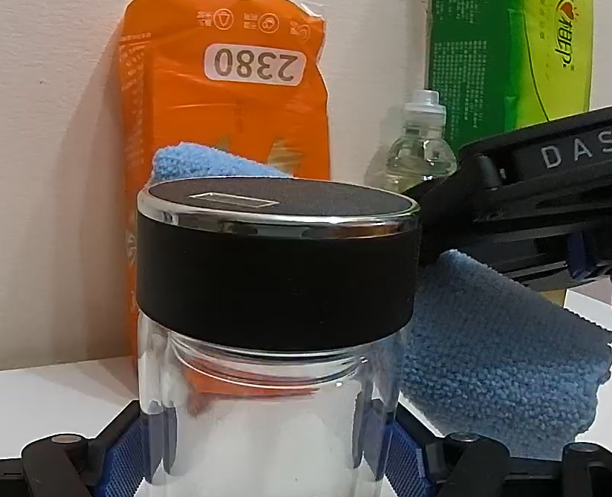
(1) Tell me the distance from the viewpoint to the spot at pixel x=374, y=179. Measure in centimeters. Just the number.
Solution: 53
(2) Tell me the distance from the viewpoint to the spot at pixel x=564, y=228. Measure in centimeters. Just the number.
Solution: 15
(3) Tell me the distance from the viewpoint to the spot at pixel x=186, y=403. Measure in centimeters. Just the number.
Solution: 10
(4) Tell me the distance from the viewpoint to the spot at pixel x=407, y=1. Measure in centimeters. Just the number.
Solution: 50
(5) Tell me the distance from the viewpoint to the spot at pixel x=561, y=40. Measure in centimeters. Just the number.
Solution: 47
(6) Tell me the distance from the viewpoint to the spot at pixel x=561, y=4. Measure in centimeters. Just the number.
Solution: 46
